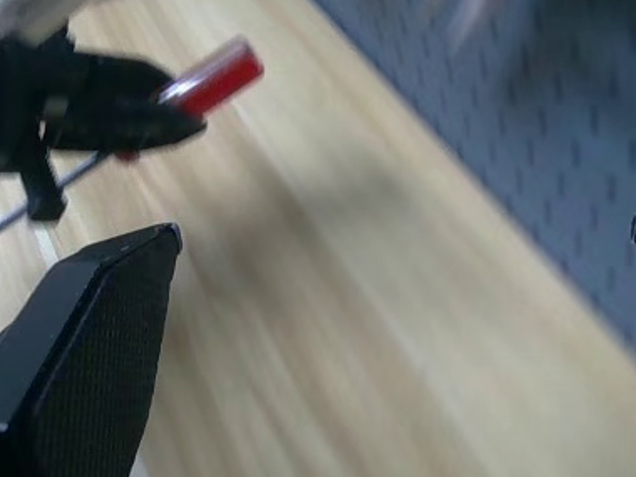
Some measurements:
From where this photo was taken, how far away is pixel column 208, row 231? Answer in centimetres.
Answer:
38.6 centimetres from the camera.
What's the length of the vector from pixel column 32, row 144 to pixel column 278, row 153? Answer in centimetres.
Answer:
About 18.2 centimetres.
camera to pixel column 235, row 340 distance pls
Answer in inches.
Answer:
I'd say 13.7 inches.
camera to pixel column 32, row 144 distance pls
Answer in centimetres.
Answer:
26.4 centimetres or so.
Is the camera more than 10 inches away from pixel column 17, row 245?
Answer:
yes
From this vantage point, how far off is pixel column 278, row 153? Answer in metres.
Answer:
I'd estimate 0.422 metres.
